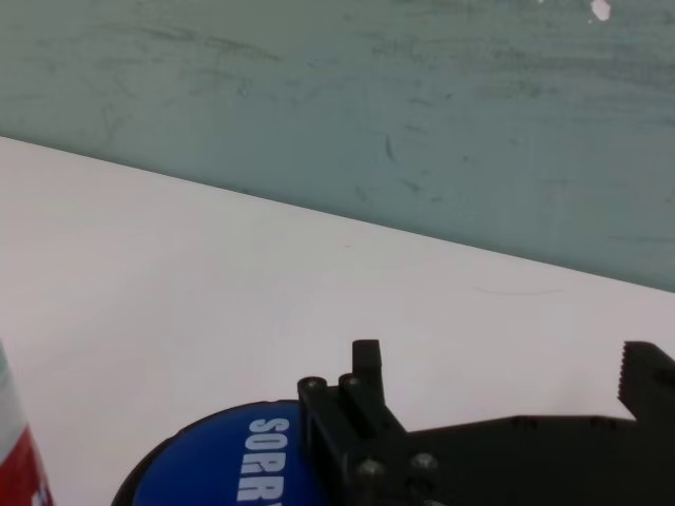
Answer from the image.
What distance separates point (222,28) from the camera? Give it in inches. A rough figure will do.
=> It's roughly 16 in from the lens.
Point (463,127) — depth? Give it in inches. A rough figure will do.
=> Maybe 13 in.
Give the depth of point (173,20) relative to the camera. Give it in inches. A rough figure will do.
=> I'd say 17 in.
